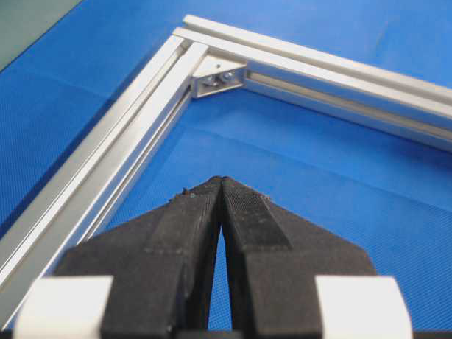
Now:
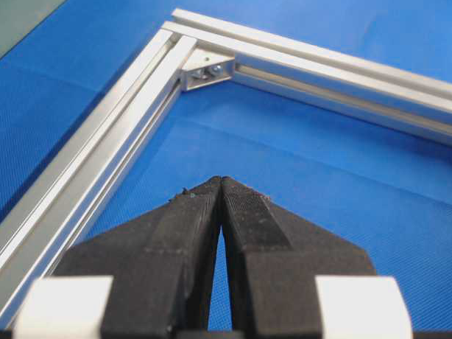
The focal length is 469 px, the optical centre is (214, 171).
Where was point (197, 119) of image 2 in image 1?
[208, 126]
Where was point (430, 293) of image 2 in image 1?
[444, 305]
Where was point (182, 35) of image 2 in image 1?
[193, 42]
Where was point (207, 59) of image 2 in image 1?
[218, 66]
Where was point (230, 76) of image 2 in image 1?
[241, 83]
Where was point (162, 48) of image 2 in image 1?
[173, 54]
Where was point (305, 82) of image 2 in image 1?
[317, 90]
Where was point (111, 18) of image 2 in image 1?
[122, 24]
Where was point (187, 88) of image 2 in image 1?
[198, 95]
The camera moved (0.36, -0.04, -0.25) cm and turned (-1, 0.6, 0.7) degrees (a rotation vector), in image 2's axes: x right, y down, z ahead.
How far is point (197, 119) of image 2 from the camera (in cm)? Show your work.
Same point in image 1: (208, 126)
Lens distortion: small
With the camera's turn undone = (208, 126) rotated by (1, -0.6, -0.7) degrees = (202, 118)
Disparity in x = 202 - 197 = 5 px, too small to triangulate
Estimated depth ~ 31.0 cm
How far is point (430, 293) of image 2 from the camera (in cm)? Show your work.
Same point in image 1: (444, 305)
Lens distortion: small
With the camera's turn undone = (444, 305) rotated by (1, -0.6, -0.7) degrees = (438, 293)
Disparity in x = 438 - 430 = 8 px, too small to triangulate
Estimated depth ~ 24.1 cm
